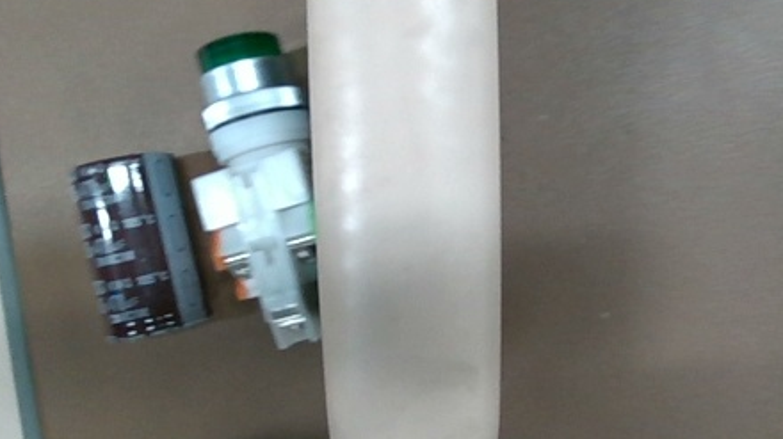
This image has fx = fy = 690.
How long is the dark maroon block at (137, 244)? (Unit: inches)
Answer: Looks like 2.0 inches.
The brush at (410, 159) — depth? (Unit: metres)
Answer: I'd estimate 0.122 metres.
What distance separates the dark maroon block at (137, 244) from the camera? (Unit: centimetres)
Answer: Its depth is about 19.0 centimetres.
